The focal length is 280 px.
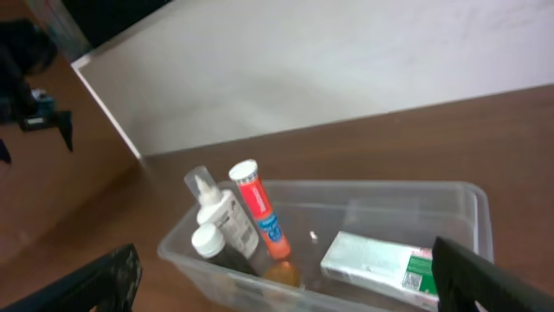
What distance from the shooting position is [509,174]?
1.150 ft

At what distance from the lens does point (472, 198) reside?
0.725 ft

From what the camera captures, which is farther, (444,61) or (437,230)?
(444,61)

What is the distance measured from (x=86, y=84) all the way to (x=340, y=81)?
2.919 feet

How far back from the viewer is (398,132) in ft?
1.748

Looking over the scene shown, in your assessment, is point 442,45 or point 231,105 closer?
point 442,45

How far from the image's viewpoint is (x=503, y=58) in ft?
1.596

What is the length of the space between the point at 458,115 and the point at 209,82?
58.6 centimetres

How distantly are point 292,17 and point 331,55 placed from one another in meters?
0.115

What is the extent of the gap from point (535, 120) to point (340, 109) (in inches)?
13.43

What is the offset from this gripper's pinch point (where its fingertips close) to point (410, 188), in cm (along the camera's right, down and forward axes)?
(12.9, -0.3, 17.1)

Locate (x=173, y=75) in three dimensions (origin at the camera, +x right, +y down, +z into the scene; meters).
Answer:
(-0.290, -0.227, 0.804)

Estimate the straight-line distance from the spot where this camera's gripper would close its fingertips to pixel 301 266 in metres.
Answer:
0.276

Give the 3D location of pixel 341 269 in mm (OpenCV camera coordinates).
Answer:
(70, 118, 290)

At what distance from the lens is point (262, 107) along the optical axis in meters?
0.740

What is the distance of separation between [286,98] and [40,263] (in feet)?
2.260

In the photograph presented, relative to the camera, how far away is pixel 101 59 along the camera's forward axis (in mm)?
889

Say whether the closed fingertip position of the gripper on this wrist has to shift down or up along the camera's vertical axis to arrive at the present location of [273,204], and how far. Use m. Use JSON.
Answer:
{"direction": "down", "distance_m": 0.031}

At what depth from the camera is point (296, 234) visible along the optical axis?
39.7 cm

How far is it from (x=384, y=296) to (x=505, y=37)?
48.1 centimetres

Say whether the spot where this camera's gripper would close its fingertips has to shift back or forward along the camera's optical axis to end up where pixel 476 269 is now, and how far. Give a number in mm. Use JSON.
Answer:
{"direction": "back", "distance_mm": 22}

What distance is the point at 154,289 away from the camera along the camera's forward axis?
16.30 inches

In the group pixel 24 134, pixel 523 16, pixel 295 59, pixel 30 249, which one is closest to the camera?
pixel 523 16

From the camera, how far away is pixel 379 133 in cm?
55.3

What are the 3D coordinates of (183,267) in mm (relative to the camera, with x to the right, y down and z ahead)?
(-98, 122, 303)

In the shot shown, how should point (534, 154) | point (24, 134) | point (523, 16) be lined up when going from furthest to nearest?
point (24, 134)
point (523, 16)
point (534, 154)

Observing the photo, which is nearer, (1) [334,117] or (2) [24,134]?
(1) [334,117]
